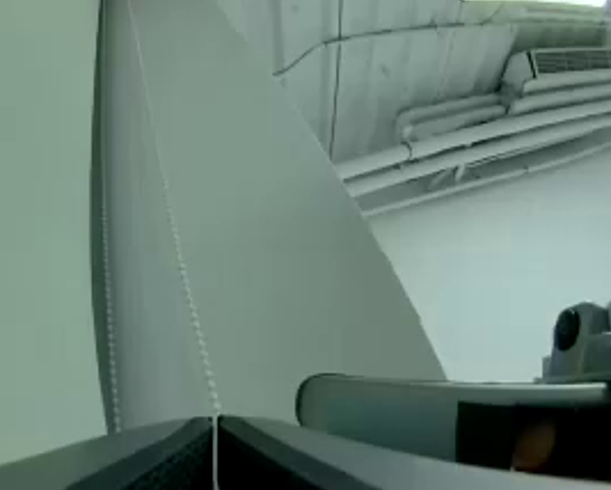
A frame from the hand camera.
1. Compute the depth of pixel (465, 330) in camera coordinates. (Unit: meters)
2.173 meters
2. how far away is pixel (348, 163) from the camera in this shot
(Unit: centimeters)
198.9 centimeters
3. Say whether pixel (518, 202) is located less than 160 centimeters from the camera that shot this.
No
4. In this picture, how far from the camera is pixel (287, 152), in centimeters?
32.8 centimeters
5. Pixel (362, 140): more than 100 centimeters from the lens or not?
Yes
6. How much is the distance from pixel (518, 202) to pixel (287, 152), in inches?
109.5 inches
